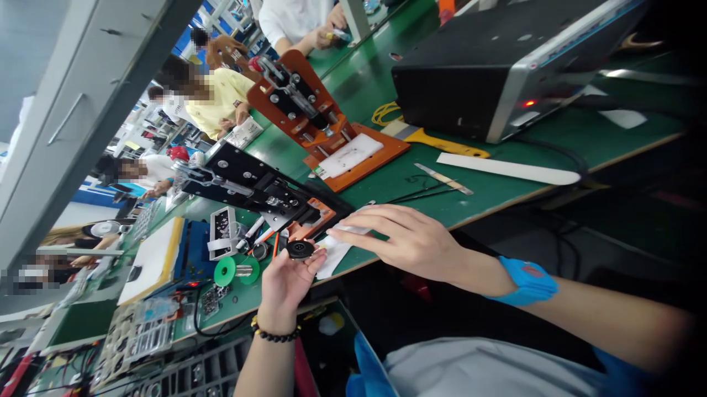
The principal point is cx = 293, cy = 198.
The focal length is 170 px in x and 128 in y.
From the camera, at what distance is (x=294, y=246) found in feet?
0.86

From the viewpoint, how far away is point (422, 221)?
0.18 meters

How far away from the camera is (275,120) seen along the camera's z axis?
11.28 inches

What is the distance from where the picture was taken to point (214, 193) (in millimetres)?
268

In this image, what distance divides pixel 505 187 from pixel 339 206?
0.21m

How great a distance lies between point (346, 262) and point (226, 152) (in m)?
0.29

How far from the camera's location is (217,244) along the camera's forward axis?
464 millimetres

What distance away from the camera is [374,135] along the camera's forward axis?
1.146 ft

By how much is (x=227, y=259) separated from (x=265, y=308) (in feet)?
0.51

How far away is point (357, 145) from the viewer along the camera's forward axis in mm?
348

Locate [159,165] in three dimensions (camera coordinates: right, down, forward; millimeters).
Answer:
(-850, -278, 1090)

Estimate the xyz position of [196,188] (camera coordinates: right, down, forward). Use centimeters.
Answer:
(-14.1, -1.8, 25.1)

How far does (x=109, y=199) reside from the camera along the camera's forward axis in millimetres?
3542

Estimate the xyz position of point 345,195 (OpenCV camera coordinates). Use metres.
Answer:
(0.104, -0.006, 0.343)

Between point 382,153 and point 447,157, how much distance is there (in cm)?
9.4

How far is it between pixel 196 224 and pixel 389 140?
59.0cm

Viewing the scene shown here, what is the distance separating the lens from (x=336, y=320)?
31.22 inches

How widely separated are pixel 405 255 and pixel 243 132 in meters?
0.86
